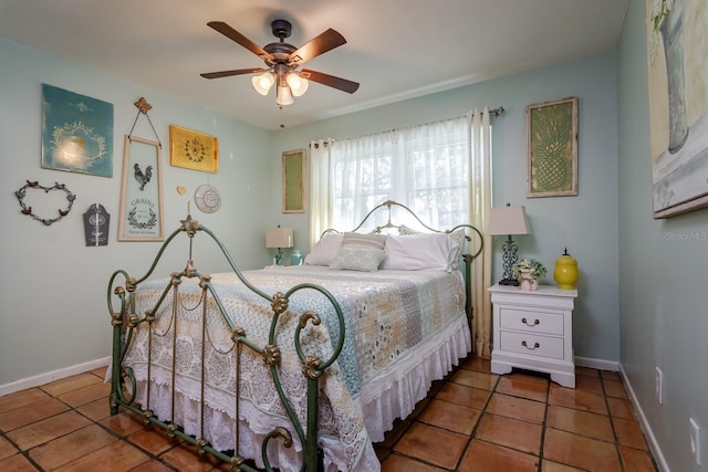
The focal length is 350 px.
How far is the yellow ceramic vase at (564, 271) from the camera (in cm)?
263.1
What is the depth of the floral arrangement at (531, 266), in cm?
270.3
